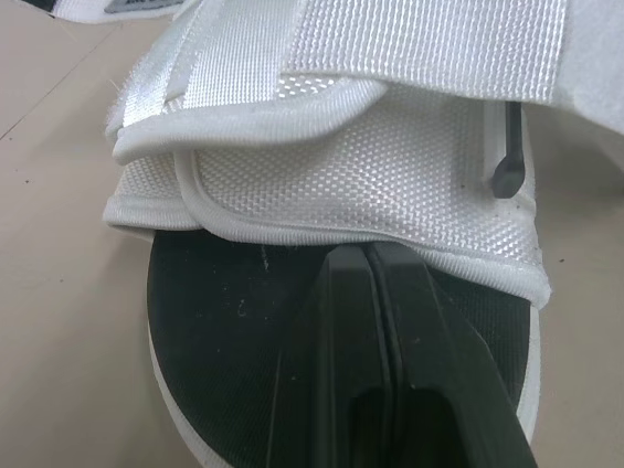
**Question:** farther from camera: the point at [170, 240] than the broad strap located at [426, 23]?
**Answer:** yes

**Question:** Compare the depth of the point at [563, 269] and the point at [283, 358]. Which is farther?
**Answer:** the point at [563, 269]

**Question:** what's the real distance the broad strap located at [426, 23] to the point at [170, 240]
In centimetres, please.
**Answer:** 8 cm

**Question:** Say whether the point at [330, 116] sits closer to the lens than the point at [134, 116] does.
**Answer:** yes

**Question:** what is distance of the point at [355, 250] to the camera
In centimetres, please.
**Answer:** 8 cm

